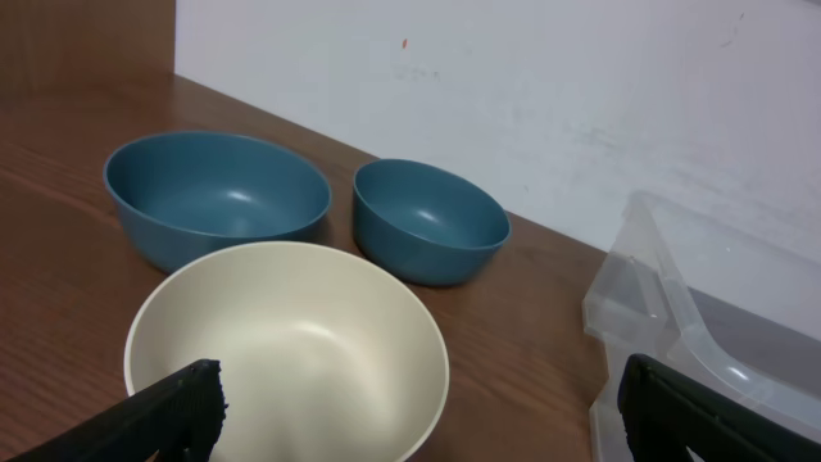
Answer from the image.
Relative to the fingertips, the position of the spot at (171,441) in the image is lower.
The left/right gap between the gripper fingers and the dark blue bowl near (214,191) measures 19 cm to the left.
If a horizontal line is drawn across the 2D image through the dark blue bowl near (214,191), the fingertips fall below it.
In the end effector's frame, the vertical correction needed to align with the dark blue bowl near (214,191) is 7 cm down.
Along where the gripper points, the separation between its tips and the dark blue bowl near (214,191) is 31 cm.
